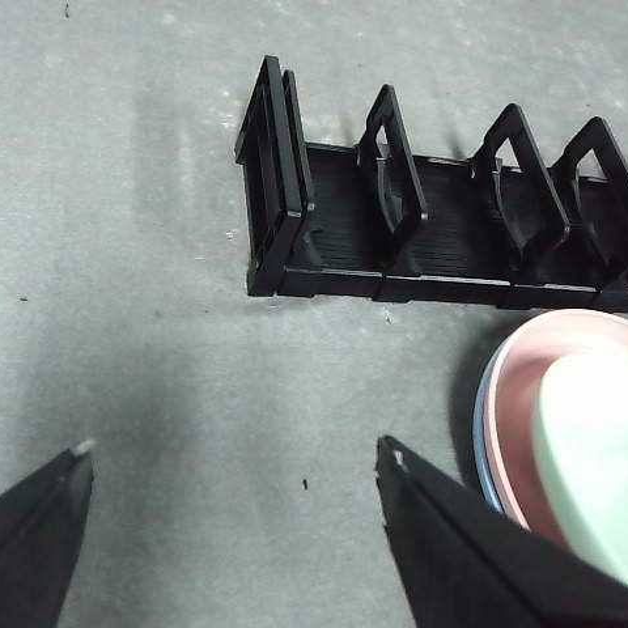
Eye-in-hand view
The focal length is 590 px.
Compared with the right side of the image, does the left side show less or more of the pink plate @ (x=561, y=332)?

Less.

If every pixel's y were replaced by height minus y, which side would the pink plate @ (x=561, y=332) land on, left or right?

Right.

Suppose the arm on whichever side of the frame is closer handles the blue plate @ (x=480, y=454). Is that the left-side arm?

No.

